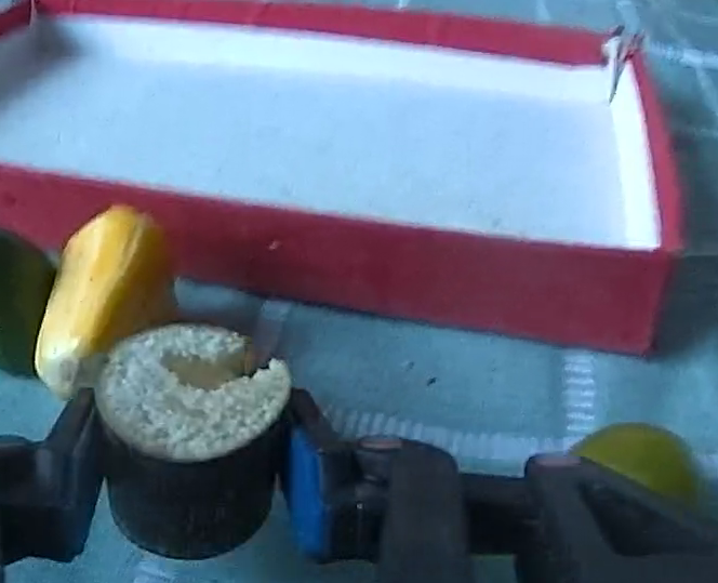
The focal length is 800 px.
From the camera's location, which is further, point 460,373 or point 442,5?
point 442,5

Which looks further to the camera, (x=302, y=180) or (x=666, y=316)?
(x=302, y=180)

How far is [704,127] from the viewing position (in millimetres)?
357

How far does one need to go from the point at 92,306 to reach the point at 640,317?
14.5 centimetres

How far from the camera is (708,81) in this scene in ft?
1.328

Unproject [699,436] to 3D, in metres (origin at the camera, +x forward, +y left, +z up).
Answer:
(0.201, -0.093, -0.040)

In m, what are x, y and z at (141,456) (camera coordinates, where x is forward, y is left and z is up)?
(0.111, 0.030, -0.024)

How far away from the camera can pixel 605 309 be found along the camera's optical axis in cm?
21.4

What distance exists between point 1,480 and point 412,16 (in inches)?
12.83

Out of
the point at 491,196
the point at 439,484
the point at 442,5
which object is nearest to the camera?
the point at 439,484

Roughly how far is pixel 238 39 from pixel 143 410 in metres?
0.306

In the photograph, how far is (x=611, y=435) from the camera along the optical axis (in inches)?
6.57

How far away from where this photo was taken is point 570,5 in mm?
507

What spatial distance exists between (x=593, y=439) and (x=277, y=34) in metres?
0.281

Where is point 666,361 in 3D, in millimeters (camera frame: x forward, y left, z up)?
(225, -91, -22)

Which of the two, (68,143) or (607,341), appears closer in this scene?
(607,341)

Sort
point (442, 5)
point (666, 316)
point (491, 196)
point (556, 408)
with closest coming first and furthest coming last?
1. point (556, 408)
2. point (666, 316)
3. point (491, 196)
4. point (442, 5)

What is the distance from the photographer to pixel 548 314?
0.721ft

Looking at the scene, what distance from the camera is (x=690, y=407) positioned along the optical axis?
0.210 meters

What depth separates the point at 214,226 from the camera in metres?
0.224

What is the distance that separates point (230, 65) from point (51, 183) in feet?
0.581

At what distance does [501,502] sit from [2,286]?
15.1 centimetres

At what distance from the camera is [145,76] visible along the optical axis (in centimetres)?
37.3
